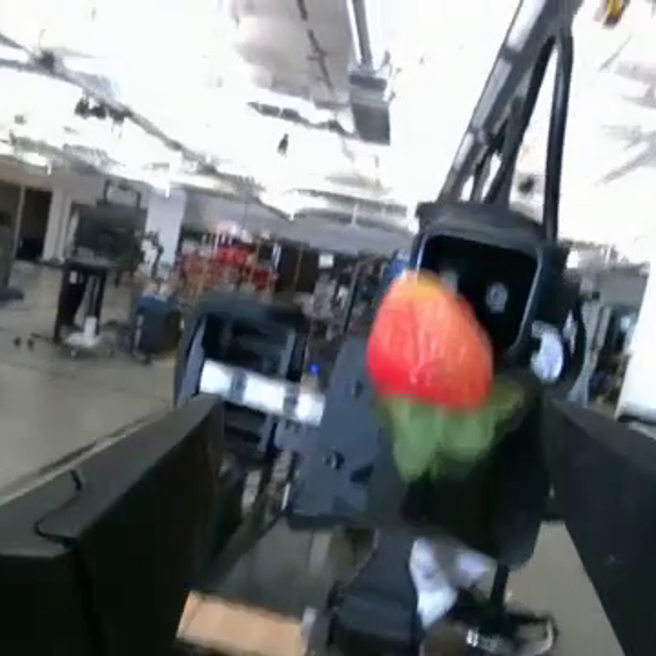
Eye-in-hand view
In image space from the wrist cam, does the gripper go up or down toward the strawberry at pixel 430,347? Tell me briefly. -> Nudge it up.
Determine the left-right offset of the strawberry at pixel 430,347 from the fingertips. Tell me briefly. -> Estimate: 0.7 centimetres right.
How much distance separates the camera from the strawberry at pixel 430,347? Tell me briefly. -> Roughly 10.2 centimetres from the viewpoint.
